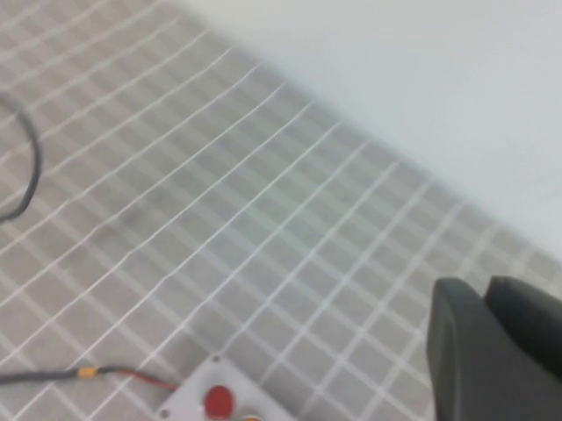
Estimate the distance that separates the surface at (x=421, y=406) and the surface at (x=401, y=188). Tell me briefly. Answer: Close to 10.8 inches.
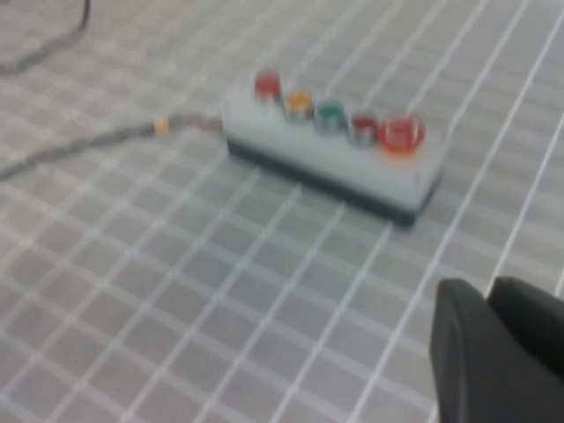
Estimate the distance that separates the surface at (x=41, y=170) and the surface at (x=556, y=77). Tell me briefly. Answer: Close to 22.5 inches.
